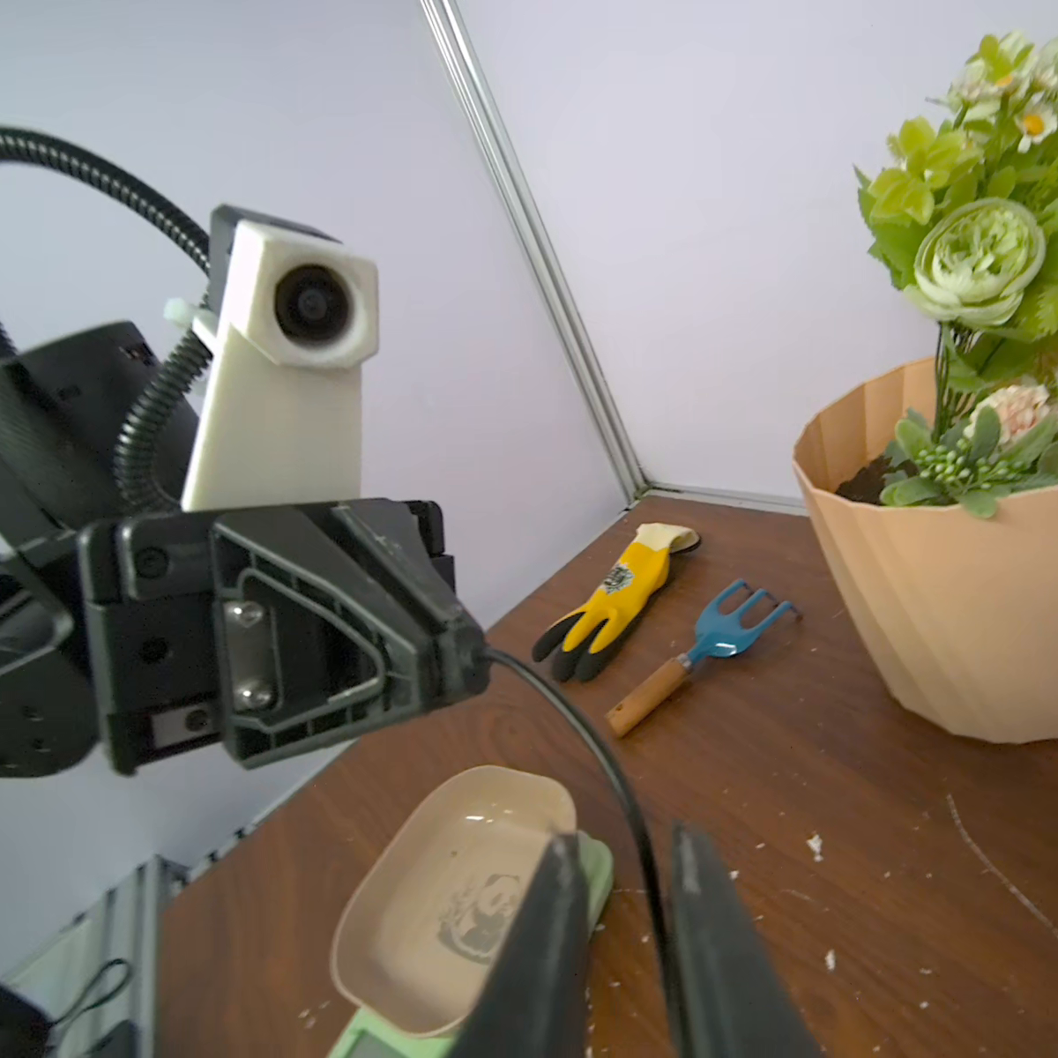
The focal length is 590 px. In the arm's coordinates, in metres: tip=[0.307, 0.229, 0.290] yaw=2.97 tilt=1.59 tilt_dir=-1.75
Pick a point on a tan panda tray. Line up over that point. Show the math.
Tan panda tray: at (457, 896)
Going straight down, the gripper lands: below the image
Gap right in the image ≈ -0.210 m
Gap up in the image ≈ 0.201 m
Image right, in the arm's axes = (cos(yaw), sin(yaw)) = (cos(2.97), sin(2.97)) = (-0.985, 0.171)
Image up, in the arm's axes = (-sin(yaw), cos(yaw)) = (-0.171, -0.985)
Move = gap right × image right + gap up × image up = -0.210 × (-0.985, 0.171) + 0.201 × (-0.171, -0.985) = (0.172, -0.234) m
Goal = tip + move = (0.307, 0.229) + (0.172, -0.234) = (0.479, -0.005) m
Distance to move = √(0.172² + (-0.234)²) = 0.290 m
Lined up before the move (within 0.02 m)? 0.290 ≥ 0.02, so no
